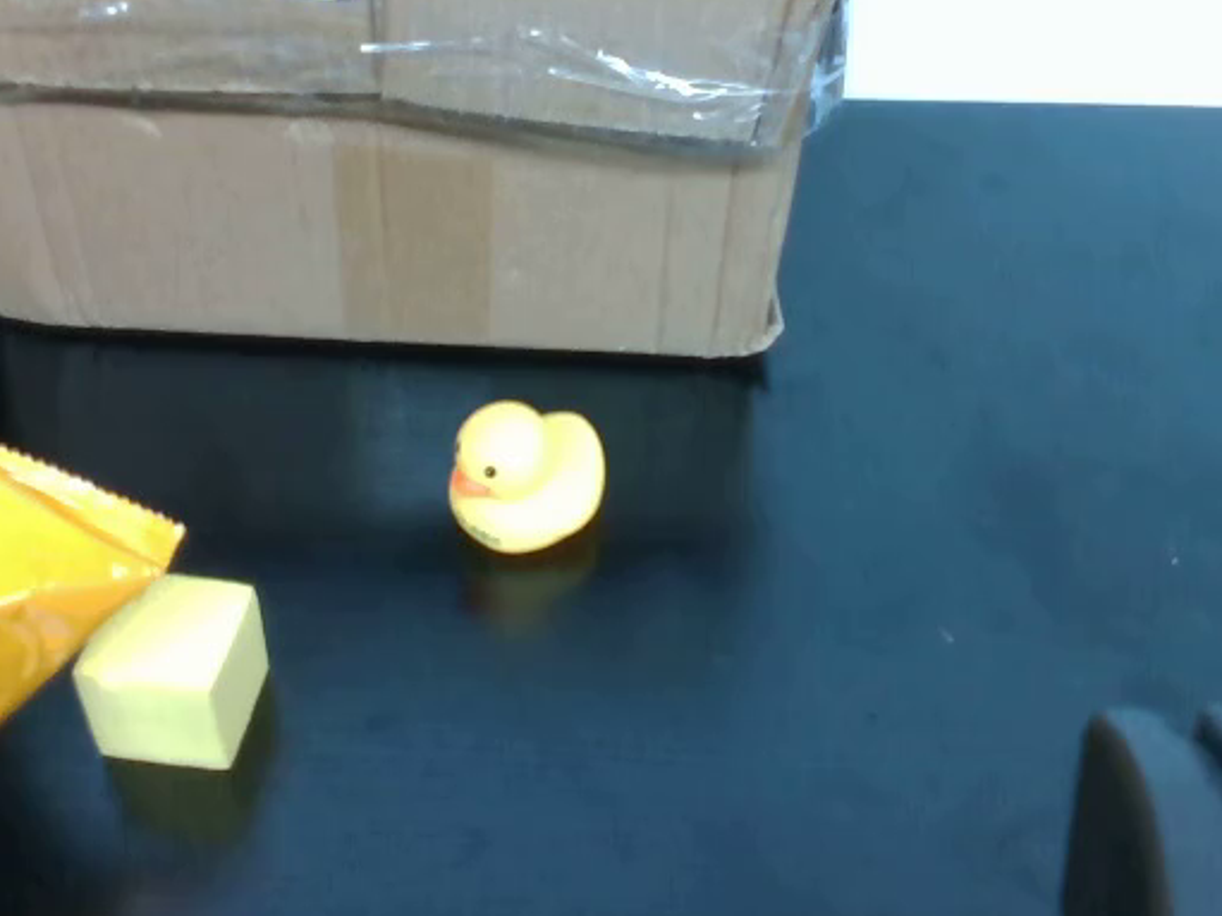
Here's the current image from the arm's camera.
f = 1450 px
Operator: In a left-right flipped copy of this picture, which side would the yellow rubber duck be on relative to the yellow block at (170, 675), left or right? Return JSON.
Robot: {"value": "left"}
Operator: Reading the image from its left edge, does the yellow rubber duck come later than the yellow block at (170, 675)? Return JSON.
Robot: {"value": "yes"}
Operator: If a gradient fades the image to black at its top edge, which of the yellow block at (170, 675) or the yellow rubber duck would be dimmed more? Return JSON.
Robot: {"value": "the yellow rubber duck"}
